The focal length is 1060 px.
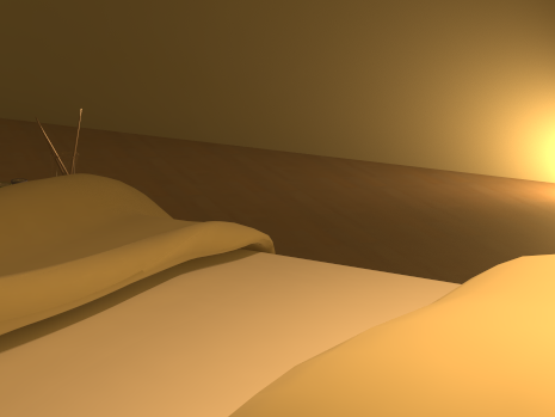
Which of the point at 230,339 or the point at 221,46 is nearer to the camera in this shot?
the point at 230,339

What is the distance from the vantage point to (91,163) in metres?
4.62

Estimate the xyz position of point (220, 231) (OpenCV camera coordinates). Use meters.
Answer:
(-0.10, 0.04, 1.80)

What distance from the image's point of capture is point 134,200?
81.5 inches

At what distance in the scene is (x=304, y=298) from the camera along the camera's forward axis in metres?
1.65

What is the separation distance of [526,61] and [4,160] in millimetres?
2270

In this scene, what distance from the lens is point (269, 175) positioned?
14.7 feet

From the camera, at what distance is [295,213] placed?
3.82 metres

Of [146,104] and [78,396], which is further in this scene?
[146,104]

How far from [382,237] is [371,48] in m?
1.45

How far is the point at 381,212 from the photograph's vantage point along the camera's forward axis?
12.7ft

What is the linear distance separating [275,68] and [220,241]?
325 cm

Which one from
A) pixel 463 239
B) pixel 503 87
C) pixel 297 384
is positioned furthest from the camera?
pixel 503 87

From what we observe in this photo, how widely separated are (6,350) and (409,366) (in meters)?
0.64

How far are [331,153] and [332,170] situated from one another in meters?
0.32

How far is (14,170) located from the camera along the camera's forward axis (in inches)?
174

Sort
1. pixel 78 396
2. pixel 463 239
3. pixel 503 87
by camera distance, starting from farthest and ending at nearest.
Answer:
pixel 503 87 → pixel 463 239 → pixel 78 396

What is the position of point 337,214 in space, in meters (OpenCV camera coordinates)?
(0.22, 0.02, 3.82)

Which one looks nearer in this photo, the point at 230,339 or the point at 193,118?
the point at 230,339

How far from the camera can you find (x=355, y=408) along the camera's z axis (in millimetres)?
961

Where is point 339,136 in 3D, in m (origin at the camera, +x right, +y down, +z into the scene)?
(0.29, -0.33, 4.88)

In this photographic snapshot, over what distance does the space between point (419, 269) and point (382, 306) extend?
1.57 meters

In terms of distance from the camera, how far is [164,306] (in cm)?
160
